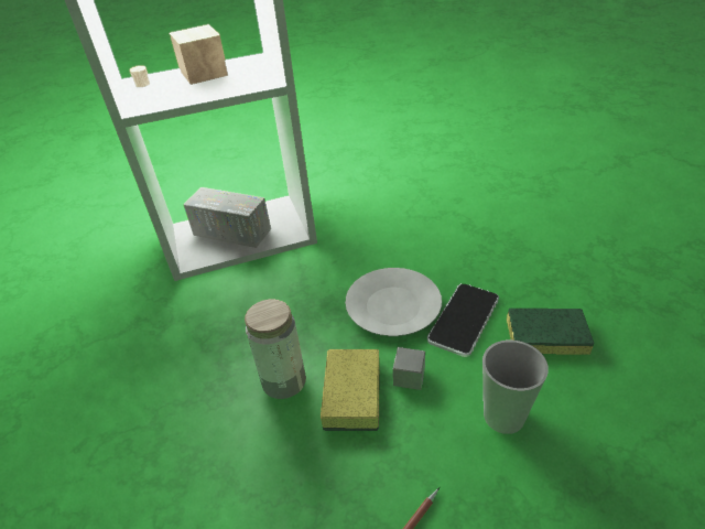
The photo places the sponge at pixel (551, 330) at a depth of 76 centimeters.
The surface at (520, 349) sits 65 centimeters from the camera.
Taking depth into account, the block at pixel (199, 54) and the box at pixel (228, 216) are 27 centimeters apart.
